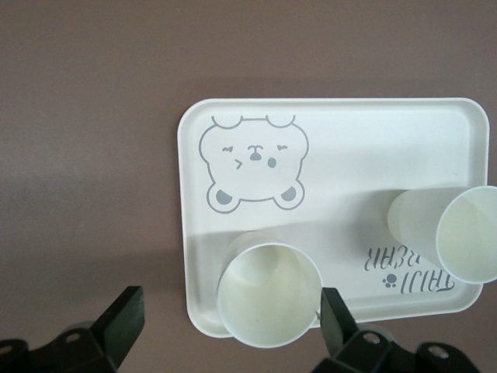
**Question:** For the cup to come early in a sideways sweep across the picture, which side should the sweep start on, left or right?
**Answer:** right

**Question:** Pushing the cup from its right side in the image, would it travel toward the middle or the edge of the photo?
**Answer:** the middle

